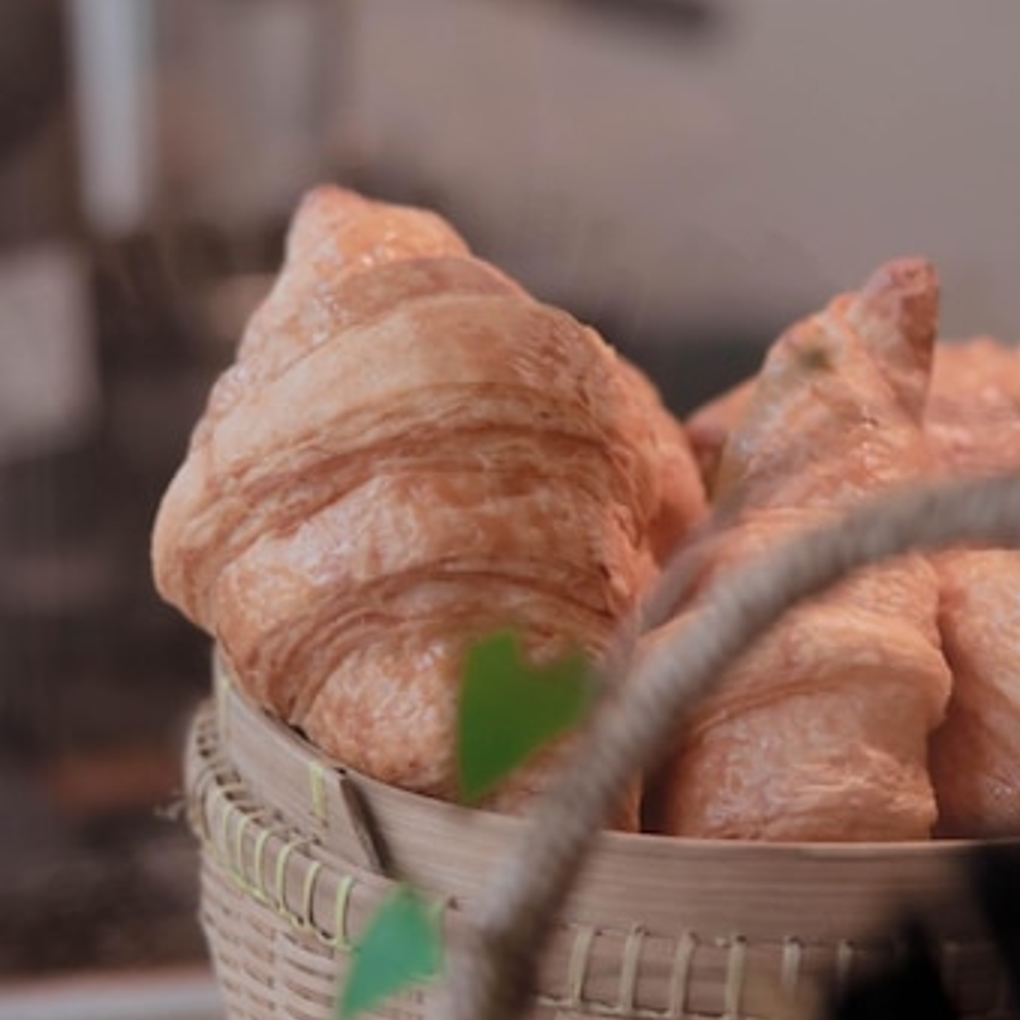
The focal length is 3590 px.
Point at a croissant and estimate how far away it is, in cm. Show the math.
Pixel: (413, 488)
Edge pixels: (323, 747), (485, 266)
Apparent size = sqrt((485 - 323)^2 + (747 - 266)^2) = 508 px
Real size ≈ 10.3 cm
Depth = focal length * real size / apparent size = 3590 * 10.3 / 508 = 72.8 cm
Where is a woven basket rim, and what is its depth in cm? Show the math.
Pixel: (455, 850)
Edge pixels: (191, 807), (973, 922)
Apparent size = sqrt((973 - 191)^2 + (922 - 807)^2) = 790 px
Real size ≈ 15.2 cm
Depth = focal length * real size / apparent size = 3590 * 15.2 / 790 = 69.1 cm
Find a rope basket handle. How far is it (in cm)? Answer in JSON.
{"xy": [711, 651], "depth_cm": 54.6}
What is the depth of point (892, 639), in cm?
71.1
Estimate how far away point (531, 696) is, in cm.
55.9
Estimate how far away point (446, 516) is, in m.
0.72
